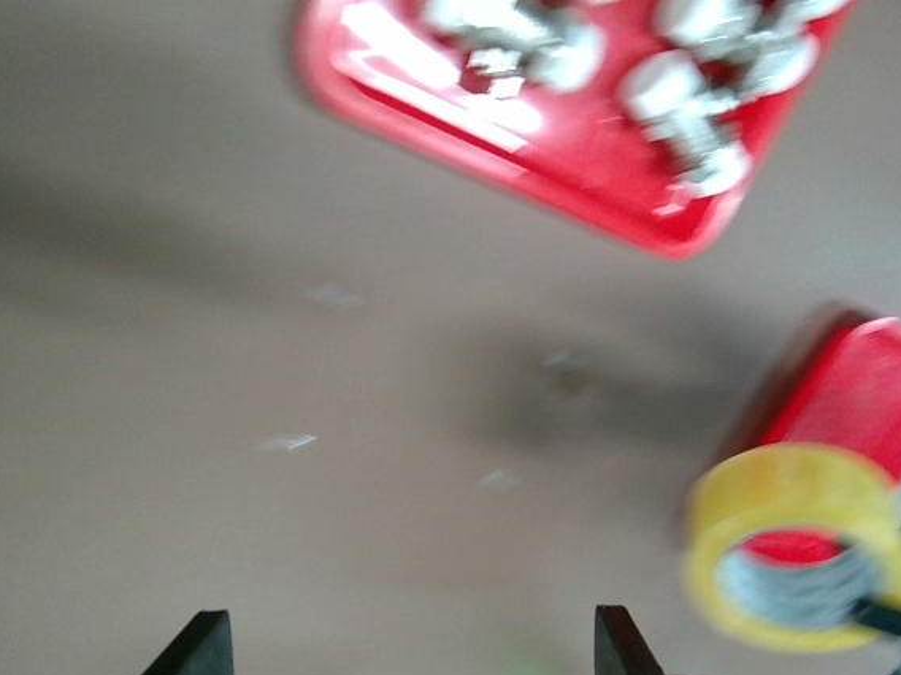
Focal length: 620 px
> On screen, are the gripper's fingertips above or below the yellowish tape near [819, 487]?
Below.
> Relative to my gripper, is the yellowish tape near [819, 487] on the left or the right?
Right.
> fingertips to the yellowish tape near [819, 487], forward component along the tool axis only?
184 millimetres.
